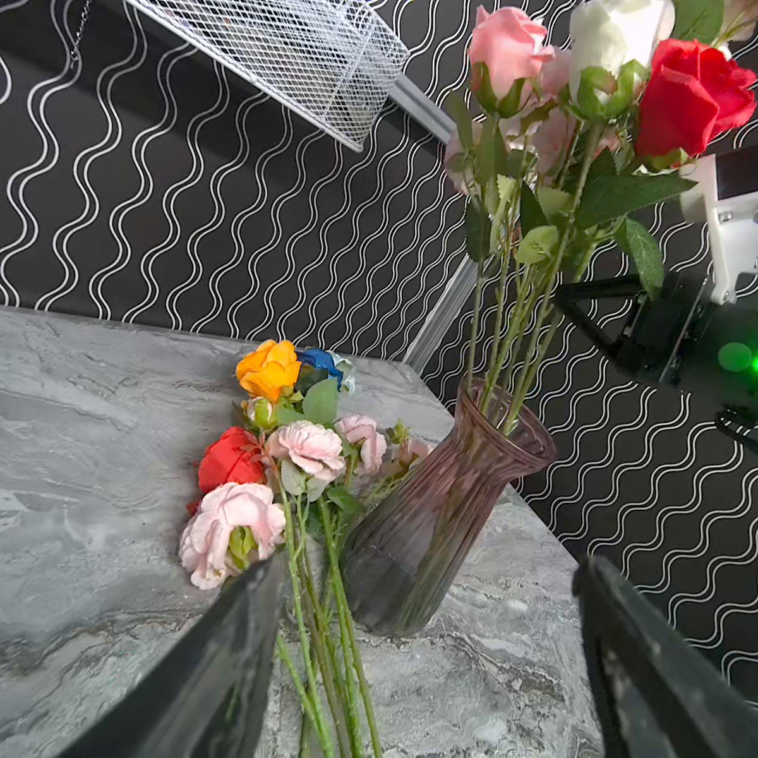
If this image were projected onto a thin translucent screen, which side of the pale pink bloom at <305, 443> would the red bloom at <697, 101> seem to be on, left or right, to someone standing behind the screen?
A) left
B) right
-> A
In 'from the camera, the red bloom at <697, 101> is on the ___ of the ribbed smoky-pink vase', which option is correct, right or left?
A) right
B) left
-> A
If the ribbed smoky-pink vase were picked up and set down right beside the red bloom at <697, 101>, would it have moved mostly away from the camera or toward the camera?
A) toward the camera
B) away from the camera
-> A
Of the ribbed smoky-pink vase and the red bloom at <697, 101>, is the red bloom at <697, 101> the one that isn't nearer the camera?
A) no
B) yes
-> A
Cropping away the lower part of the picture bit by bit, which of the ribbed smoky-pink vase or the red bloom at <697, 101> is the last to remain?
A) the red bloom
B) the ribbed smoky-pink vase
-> A
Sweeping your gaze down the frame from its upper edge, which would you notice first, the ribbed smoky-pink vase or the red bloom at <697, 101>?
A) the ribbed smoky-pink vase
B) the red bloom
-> B
